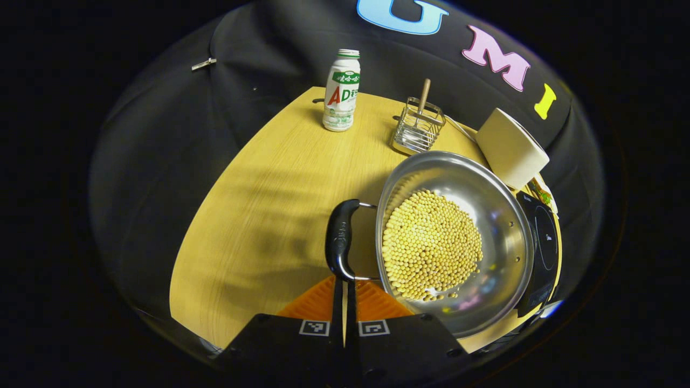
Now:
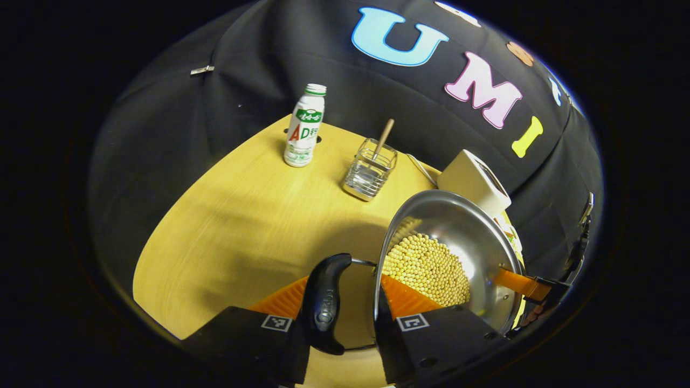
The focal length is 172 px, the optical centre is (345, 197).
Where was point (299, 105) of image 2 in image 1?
[335, 69]
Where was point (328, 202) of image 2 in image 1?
[381, 161]
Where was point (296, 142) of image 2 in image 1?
[337, 105]
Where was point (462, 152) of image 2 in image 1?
[496, 110]
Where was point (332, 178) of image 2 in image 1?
[378, 138]
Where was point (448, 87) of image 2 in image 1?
[465, 53]
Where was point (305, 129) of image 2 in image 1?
[345, 91]
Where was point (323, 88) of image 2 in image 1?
[356, 52]
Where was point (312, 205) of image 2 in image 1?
[367, 167]
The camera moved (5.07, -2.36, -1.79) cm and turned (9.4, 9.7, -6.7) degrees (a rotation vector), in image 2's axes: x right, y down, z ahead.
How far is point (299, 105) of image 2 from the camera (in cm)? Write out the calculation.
In image 1: (335, 69)
Lens distortion: too large to triangulate
Estimated depth ≈ 25.8 cm
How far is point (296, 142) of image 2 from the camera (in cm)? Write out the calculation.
In image 1: (337, 105)
Lens distortion: too large to triangulate
Estimated depth ≈ 30.5 cm
